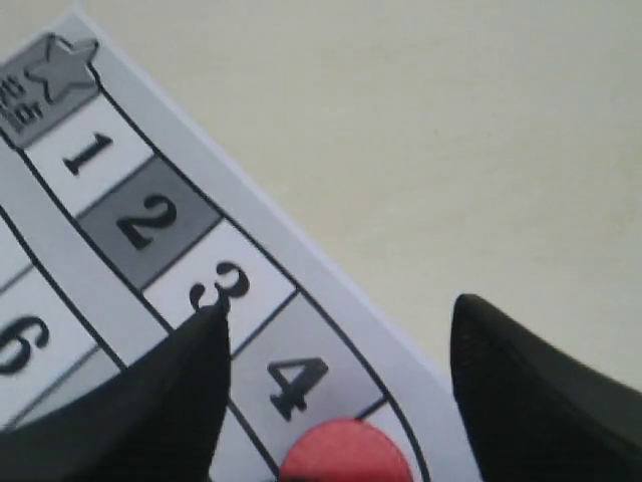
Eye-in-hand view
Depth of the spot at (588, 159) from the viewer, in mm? about 209 mm
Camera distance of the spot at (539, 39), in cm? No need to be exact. about 24 cm
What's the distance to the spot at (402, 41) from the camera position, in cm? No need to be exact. about 24 cm
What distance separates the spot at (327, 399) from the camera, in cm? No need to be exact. about 18 cm
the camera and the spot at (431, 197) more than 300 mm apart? no
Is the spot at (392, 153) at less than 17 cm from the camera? no
